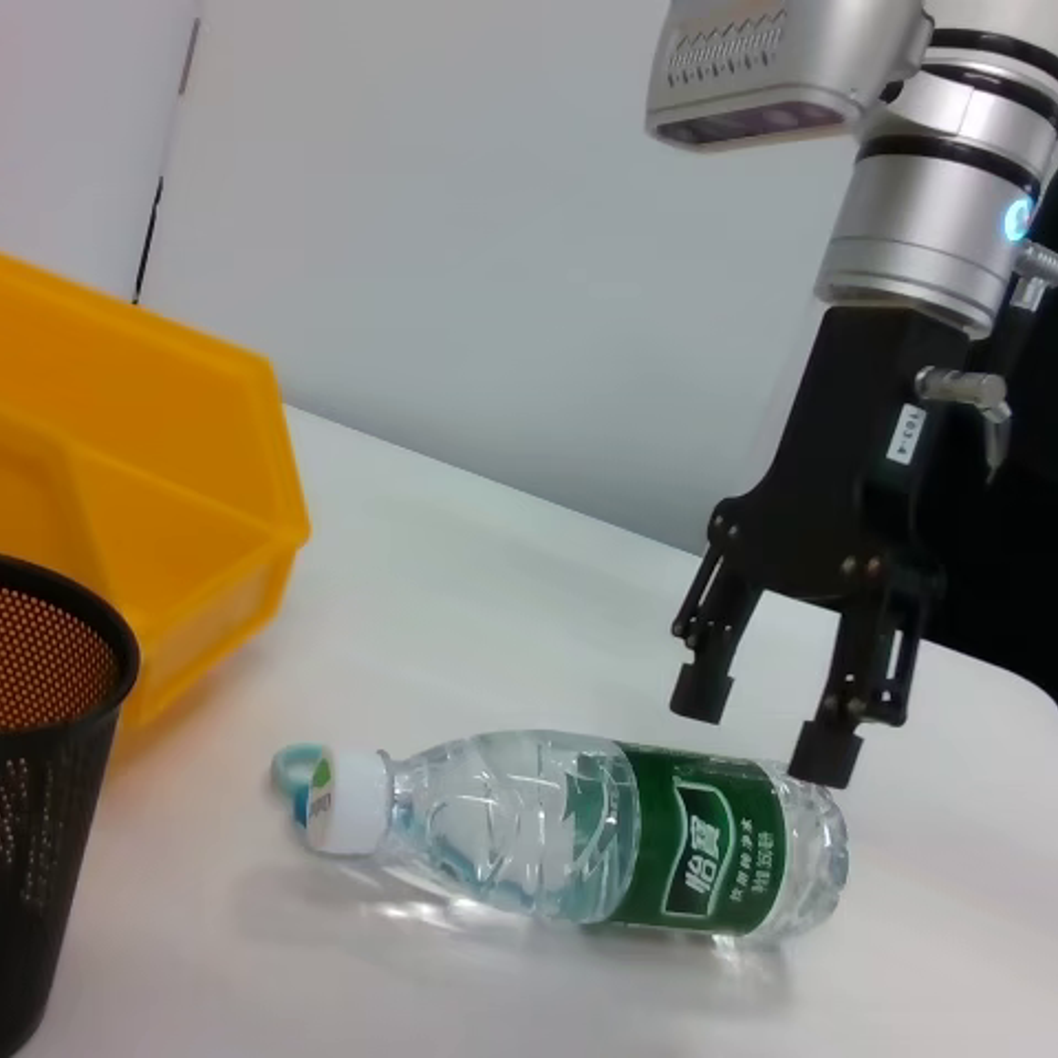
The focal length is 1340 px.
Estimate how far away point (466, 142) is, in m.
0.799
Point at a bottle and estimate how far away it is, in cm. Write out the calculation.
Pixel: (574, 827)
Edge pixels: (310, 790), (844, 867)
Span in pixels = sqrt((844 - 310)^2 + (867 - 790)^2) = 540 px
True span ≈ 17.8 cm
Distance = focal length * true span / span in pixels = 1340 * 17.8 / 540 = 44.2 cm
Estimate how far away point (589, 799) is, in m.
0.421
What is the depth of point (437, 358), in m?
0.853
